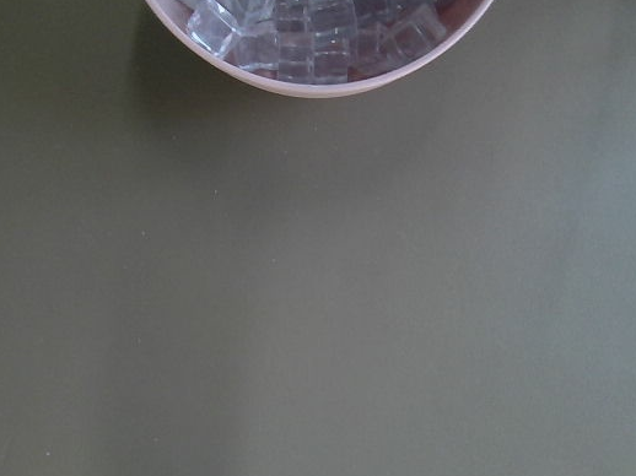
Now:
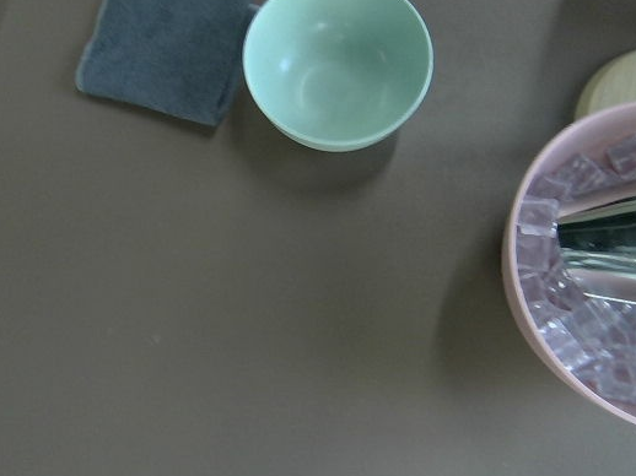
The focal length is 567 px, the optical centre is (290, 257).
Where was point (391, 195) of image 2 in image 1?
out of view
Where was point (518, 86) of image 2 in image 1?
out of view
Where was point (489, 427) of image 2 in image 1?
[249, 164]
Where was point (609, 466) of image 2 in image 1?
[383, 184]
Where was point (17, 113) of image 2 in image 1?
out of view
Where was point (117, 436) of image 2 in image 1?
out of view
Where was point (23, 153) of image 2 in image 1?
out of view
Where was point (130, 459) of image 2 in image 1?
out of view
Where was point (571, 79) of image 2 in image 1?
out of view
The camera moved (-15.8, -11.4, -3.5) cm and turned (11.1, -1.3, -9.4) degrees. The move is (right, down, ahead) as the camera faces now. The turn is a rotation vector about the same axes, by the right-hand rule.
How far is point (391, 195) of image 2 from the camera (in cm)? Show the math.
Match in image 1: out of view, so can't triangulate
Depth ≈ 44.3 cm
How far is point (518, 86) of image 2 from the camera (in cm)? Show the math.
Match in image 1: out of view, so can't triangulate
Depth ≈ 45.5 cm
